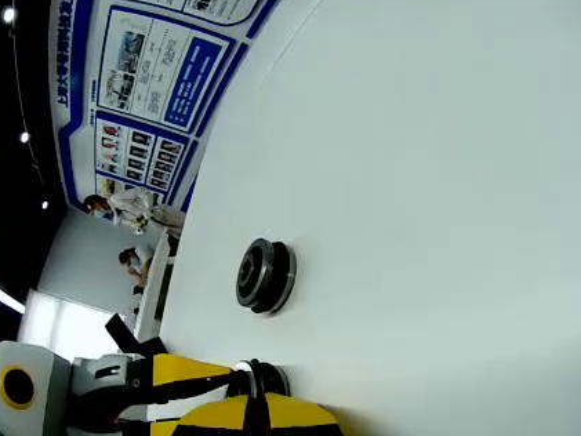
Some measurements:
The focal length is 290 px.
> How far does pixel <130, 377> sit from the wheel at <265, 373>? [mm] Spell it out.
eighty-four millimetres
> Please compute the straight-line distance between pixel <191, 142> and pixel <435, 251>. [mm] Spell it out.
two thousand nine hundred ninety-nine millimetres
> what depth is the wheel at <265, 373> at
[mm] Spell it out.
one hundred twenty-eight millimetres
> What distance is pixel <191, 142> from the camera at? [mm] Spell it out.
two thousand seven hundred eighty-seven millimetres
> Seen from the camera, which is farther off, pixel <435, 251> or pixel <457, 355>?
pixel <435, 251>
